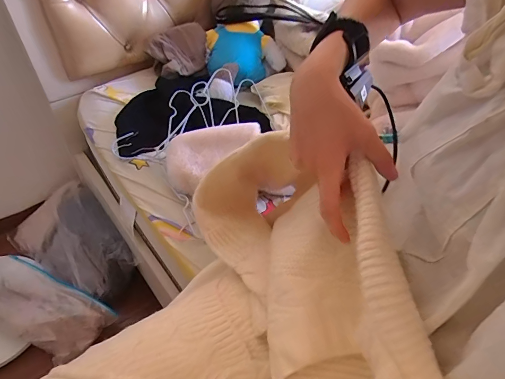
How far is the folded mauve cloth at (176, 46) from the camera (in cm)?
83.1
